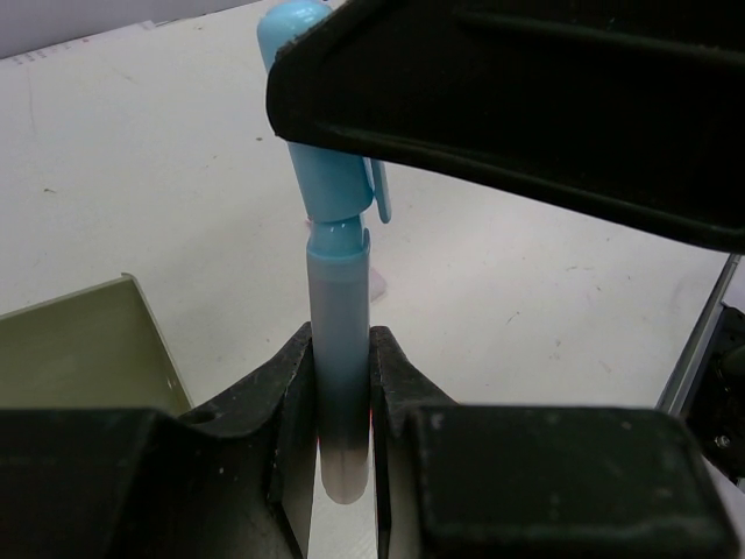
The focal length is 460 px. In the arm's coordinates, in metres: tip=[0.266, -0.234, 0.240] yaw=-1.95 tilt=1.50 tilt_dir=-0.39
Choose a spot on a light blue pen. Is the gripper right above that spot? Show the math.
Light blue pen: at (340, 183)
Spot straight below the gripper: (347, 335)
Offset right in the picture: about -0.016 m
Offset up in the picture: about -0.003 m
Picture right, in the arm's axes = (cos(yaw), sin(yaw)) = (cos(-1.95), sin(-1.95)) = (-0.370, -0.929)
Picture up, in the arm's axes = (-sin(yaw), cos(yaw)) = (0.929, -0.370)
Move = offset right * picture right + offset up * picture up = -0.016 * (-0.370, -0.929) + (-0.003) * (0.929, -0.370) = (0.003, 0.016) m
New position = tip + move = (0.266, -0.234) + (0.003, 0.016) = (0.269, -0.218) m
Distance to move = sqrt(0.003^2 + 0.016^2) = 0.016 m
Lined up (within 0.02 m)? 0.016 < 0.02, so yes
